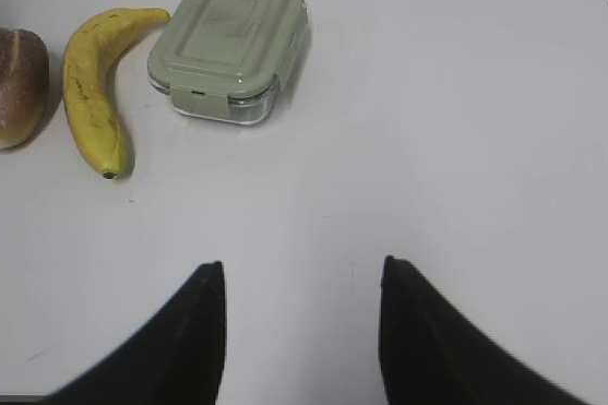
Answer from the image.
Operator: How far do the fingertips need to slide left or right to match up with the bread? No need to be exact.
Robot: Around 222 millimetres to the left.
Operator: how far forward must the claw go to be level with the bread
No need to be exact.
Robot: It's 310 millimetres.
